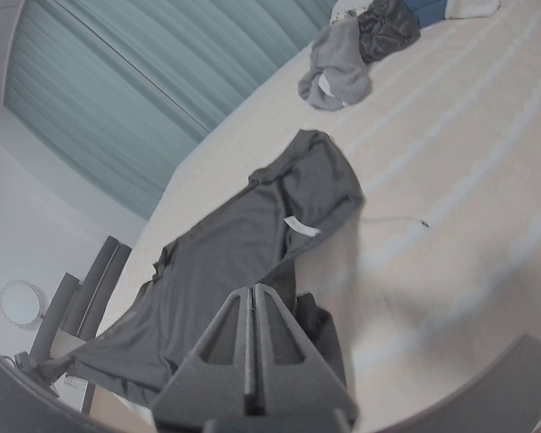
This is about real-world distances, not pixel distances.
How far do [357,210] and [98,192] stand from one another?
285.0 centimetres

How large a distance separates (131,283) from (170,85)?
56.63 inches

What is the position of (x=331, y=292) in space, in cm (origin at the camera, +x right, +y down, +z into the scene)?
(6.0, 7.4, 18.8)

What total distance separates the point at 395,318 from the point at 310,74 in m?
0.50

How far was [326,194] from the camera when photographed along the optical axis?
0.25m

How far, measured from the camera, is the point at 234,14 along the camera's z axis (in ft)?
2.91

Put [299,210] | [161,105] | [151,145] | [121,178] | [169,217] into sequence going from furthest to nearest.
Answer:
1. [121,178]
2. [151,145]
3. [161,105]
4. [169,217]
5. [299,210]

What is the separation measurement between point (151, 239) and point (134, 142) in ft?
4.55

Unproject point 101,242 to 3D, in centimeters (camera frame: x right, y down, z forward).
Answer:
(-214.4, 41.4, 199.2)

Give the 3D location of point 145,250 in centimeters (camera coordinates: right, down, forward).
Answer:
(-51.3, 15.6, 71.9)

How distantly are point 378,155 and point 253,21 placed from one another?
1441 millimetres

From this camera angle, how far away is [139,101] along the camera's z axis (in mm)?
1253

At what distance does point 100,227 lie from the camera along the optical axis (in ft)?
6.02

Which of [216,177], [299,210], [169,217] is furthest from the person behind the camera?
[169,217]

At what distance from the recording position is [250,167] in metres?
0.46

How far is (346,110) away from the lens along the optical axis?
12.57 inches

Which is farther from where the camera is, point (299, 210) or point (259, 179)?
point (259, 179)

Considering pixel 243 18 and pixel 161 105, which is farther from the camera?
pixel 161 105

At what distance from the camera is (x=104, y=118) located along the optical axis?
4.284 feet

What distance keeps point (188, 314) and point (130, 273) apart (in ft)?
1.98

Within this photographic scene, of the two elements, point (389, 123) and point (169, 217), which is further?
point (169, 217)

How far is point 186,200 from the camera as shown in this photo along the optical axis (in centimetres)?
70.2

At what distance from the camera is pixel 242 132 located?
686 mm
